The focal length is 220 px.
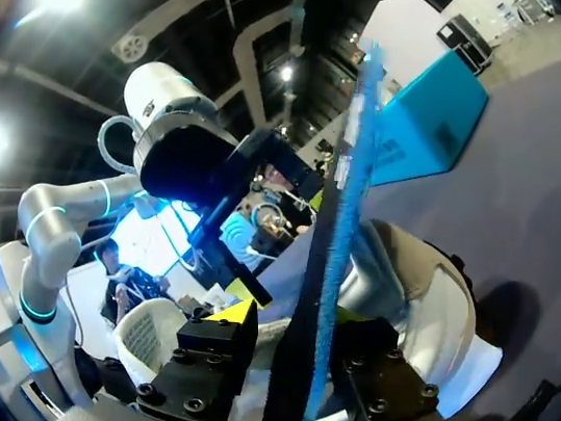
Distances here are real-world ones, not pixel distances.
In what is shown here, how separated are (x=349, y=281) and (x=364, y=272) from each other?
1.8cm

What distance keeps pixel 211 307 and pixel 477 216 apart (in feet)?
14.637

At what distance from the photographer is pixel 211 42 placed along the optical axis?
4444 mm

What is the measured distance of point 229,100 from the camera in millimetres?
6405

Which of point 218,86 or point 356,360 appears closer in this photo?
point 356,360

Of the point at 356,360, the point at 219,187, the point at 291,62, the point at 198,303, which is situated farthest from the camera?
the point at 291,62

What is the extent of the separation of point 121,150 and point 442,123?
693.1cm

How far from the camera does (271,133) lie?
17.2 centimetres

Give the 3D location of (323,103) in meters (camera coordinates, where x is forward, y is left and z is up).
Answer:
(7.390, -1.552, 4.021)

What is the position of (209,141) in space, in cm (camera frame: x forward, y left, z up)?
(16.0, 5.5, 5.4)

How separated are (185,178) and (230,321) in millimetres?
122

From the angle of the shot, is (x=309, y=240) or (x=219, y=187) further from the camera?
(x=309, y=240)

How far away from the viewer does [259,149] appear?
0.563ft

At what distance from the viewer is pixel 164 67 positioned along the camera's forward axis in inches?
9.69

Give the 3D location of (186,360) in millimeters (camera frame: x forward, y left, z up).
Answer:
(62, 36, -55)

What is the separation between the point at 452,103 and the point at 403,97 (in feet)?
0.405

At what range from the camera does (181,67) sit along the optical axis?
180.75 inches

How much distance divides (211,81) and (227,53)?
0.996m

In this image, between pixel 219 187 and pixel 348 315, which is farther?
pixel 219 187

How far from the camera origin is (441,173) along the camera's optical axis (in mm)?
292

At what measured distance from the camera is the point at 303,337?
7.9cm

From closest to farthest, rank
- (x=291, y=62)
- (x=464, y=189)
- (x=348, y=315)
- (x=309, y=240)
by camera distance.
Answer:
(x=348, y=315) < (x=464, y=189) < (x=309, y=240) < (x=291, y=62)

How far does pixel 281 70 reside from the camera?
6.501 meters
